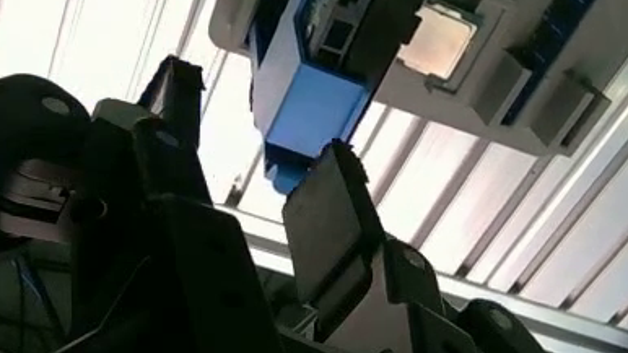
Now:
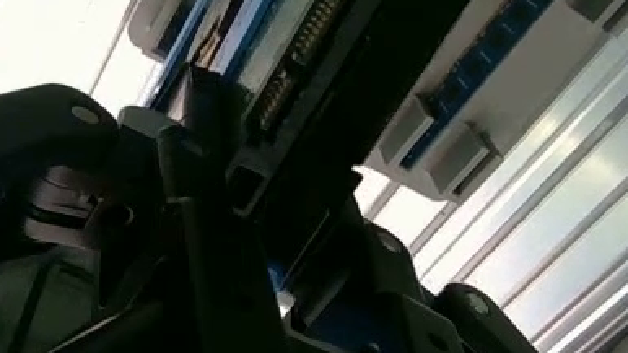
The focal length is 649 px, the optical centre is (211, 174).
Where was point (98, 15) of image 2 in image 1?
[169, 17]
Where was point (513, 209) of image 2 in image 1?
[617, 155]
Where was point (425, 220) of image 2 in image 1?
[524, 179]
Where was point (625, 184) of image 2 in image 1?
out of view
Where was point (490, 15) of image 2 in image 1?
out of view
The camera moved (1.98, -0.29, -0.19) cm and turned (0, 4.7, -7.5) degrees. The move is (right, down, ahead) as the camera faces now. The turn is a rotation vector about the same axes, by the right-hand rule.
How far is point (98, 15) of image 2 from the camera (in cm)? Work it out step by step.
Match in image 1: (169, 17)
Lens distortion: small
Without the rotation = (169, 17) rotated by (0, -4.7, 7.5) degrees = (136, 8)
Parallax in x = 136 - 98 = 38 px
Pixels from centre = 136 - 211 = -75 px
Depth = (focal length * move right - pixels from centre * move ahead) / parallax = (649 * 1.98 - (-75) * (-0.19)) / 38 = (1285.02 - 14.25) / 38 = 1270.77 / 38 = 33.4 cm
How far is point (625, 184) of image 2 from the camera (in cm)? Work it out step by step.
Match in image 1: out of view, so can't triangulate
Depth by eye ~ 37.7 cm
